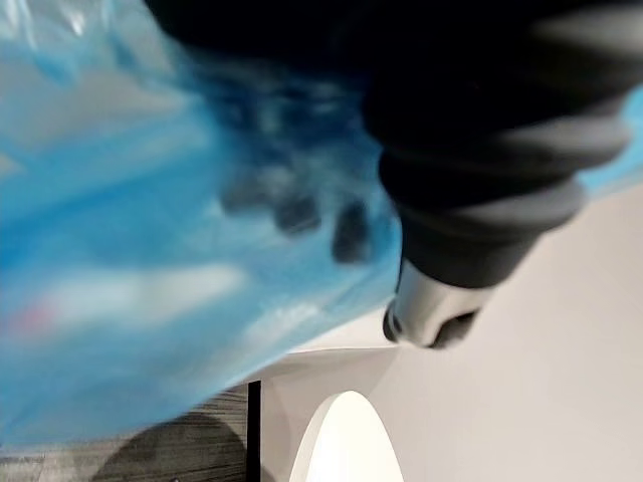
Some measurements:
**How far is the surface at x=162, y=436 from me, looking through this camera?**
753 millimeters

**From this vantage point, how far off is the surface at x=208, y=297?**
211 millimeters

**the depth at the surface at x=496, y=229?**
72 millimeters

